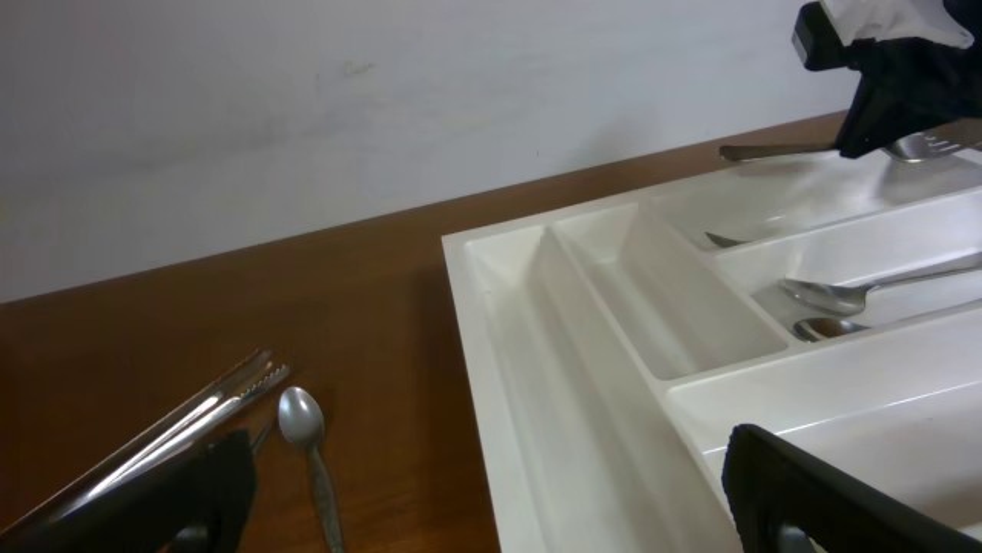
the spoon seen at [301, 417] left-right relation to gripper: left
the spoon seen at [301, 417] range from camera: 32.2 centimetres
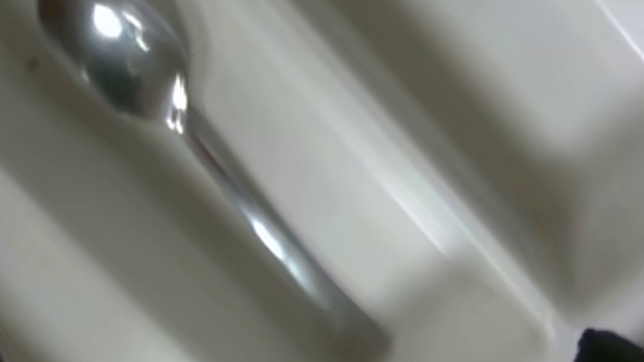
the spoon left-right relation to gripper: left
the spoon range from camera: 22.9 centimetres
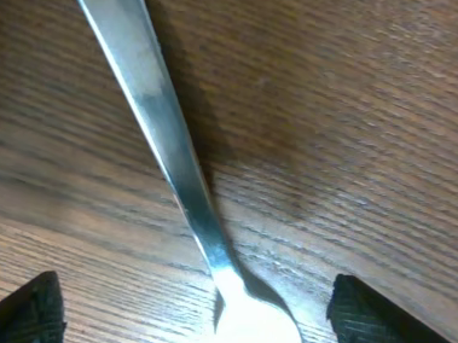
the spoon left-right relation to gripper: right
the spoon range from camera: 12.1 centimetres
